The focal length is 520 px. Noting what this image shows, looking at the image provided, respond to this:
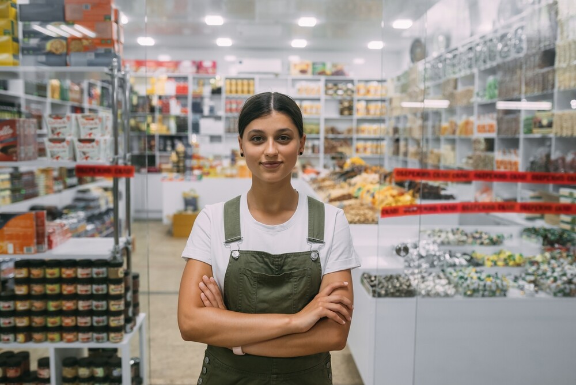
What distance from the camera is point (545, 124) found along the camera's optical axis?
103 inches

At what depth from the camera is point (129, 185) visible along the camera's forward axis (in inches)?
109

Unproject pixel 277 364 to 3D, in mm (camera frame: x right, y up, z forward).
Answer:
(-26, -442, 1323)

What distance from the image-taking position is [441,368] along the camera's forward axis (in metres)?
2.58

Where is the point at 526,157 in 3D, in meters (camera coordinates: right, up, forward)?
(1.20, 0.18, 2.59)

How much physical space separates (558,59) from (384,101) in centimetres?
454

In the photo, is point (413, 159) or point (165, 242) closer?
point (413, 159)

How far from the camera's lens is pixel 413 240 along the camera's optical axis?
8.84 feet

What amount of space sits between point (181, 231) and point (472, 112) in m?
5.60

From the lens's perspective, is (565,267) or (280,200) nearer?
(280,200)

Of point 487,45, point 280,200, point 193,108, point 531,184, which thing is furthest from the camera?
point 193,108

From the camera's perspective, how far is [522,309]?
257 centimetres

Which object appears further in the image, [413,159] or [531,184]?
[413,159]

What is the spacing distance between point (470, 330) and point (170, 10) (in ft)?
21.0

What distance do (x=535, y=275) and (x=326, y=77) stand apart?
697cm

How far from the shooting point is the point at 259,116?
129 centimetres

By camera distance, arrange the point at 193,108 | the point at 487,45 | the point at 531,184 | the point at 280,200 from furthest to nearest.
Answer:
the point at 193,108
the point at 487,45
the point at 531,184
the point at 280,200

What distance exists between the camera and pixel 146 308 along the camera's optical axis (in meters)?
3.71

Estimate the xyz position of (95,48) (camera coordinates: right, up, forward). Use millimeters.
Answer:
(-960, 718, 2574)

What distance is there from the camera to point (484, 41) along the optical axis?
328cm

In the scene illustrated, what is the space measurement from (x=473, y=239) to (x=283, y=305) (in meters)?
1.91

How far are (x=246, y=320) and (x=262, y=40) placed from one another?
845 centimetres

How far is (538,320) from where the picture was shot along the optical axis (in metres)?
2.55
